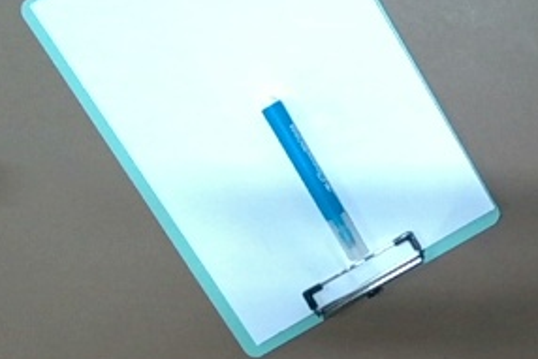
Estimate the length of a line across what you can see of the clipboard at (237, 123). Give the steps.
Physical size ≈ 22.0 cm
Edges: (138, 188), (390, 23)
Apparent size = sqrt((390 - 138)^2 + (188 - 23)^2) = 301 px
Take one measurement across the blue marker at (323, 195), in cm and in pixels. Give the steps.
Physical size ≈ 13.0 cm
Edges: (271, 106), (361, 259)
Apparent size = sqrt((361 - 271)^2 + (259 - 106)^2) = 178 px
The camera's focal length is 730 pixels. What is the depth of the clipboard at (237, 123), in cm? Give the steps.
Distance from the camera = focal length * physical size / apparent size = 730 * 22.0 / 301 = 53.4 cm
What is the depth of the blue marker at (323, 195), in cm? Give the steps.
Distance from the camera = focal length * physical size / apparent size = 730 * 13.0 / 178 = 53.3 cm
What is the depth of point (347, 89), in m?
0.52
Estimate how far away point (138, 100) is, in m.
0.53
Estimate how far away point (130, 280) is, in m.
0.56
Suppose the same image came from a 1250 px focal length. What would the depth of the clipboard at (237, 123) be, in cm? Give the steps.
Distance from the camera = focal length * physical size / apparent size = 1250 * 22.0 / 301 = 91.4 cm
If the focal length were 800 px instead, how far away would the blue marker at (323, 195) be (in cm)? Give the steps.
Distance from the camera = focal length * physical size / apparent size = 800 * 13.0 / 178 = 58.4 cm
